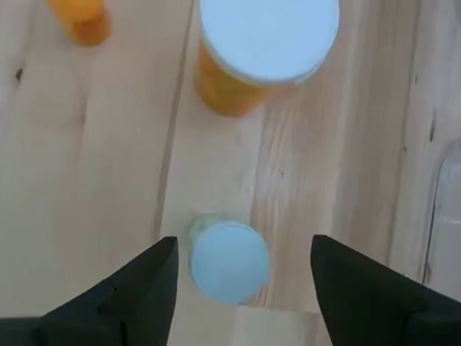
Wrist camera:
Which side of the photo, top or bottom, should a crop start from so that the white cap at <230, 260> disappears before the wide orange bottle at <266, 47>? bottom
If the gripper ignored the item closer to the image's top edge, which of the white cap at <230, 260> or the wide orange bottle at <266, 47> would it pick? the white cap
